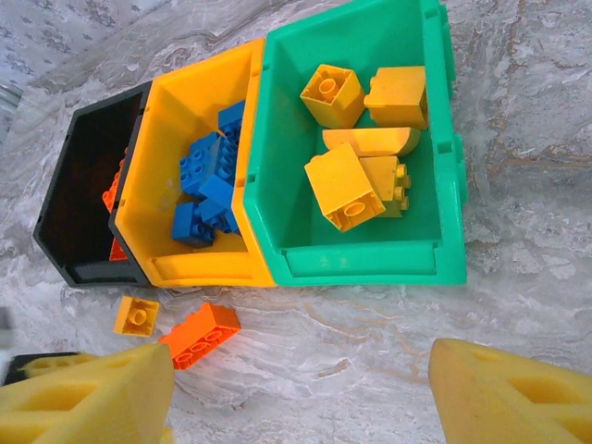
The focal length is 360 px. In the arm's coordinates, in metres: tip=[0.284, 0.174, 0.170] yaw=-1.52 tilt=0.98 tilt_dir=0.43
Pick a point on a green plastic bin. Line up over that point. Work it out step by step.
Green plastic bin: pixel (363, 36)
Going straight down, the gripper lands at: (426, 374)
Gap right in the picture ≈ 0.006 m (measured in the arm's xy plane; from this camera angle, the point appears left of the landing spot)
Gap up in the picture ≈ 0.217 m
Picture right, in the arm's axes = (cos(yaw), sin(yaw)) = (cos(-1.52), sin(-1.52)) = (0.051, -0.999)
Picture up, in the arm's axes = (-sin(yaw), cos(yaw)) = (0.999, 0.051)
Move = gap right × picture right + gap up × picture up = 0.006 × (0.051, -0.999) + 0.217 × (0.999, 0.051) = (0.217, 0.005) m
New position = tip + move = (0.284, 0.174) + (0.217, 0.005) = (0.501, 0.179) m
Distance to move = √(0.217² + 0.005²) = 0.217 m
Lined up to begin with (within 0.02 m)? 0.217 ≥ 0.02, so no
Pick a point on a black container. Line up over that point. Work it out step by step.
Black container: pixel (72, 233)
Going straight down, the gripper lands at: (426, 374)
Gap right in the picture ≈ -0.304 m
Gap up in the picture ≈ 0.137 m
Picture right, in the arm's axes = (cos(yaw), sin(yaw)) = (cos(-1.52), sin(-1.52)) = (0.051, -0.999)
Picture up, in the arm's axes = (-sin(yaw), cos(yaw)) = (0.999, 0.051)
Move = gap right × picture right + gap up × picture up = -0.304 × (0.051, -0.999) + 0.137 × (0.999, 0.051) = (0.121, 0.311) m
New position = tip + move = (0.284, 0.174) + (0.121, 0.311) = (0.405, 0.485) m
Distance to move = √(0.121² + 0.311²) = 0.334 m
Lined up to begin with (within 0.02 m)? 0.334 ≥ 0.02, so no
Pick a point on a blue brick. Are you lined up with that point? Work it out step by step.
Blue brick: pixel (190, 230)
Going straight down, the gripper lands at: (426, 374)
Gap right in the picture ≈ -0.163 m
Gap up in the picture ≈ 0.114 m
Picture right, in the arm's axes = (cos(yaw), sin(yaw)) = (cos(-1.52), sin(-1.52)) = (0.051, -0.999)
Picture up, in the arm's axes = (-sin(yaw), cos(yaw)) = (0.999, 0.051)
Move = gap right × picture right + gap up × picture up = -0.163 × (0.051, -0.999) + 0.114 × (0.999, 0.051) = (0.106, 0.169) m
New position = tip + move = (0.284, 0.174) + (0.106, 0.169) = (0.390, 0.343) m
Distance to move = √(0.106² + 0.169²) = 0.199 m
Lined up (within 0.02 m)? 0.199 ≥ 0.02, so no
